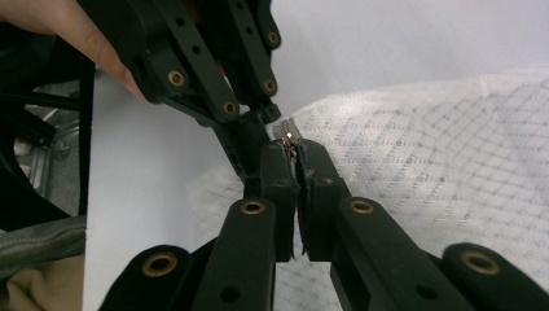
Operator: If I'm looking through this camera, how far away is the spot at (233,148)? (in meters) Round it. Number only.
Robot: 0.12
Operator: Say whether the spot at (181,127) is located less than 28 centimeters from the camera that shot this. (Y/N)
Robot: Y
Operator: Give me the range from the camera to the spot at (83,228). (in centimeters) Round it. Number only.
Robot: 30
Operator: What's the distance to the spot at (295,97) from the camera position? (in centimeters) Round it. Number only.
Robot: 18
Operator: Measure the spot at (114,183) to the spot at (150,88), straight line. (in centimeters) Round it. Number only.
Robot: 11
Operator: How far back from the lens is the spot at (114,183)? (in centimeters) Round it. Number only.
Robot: 18
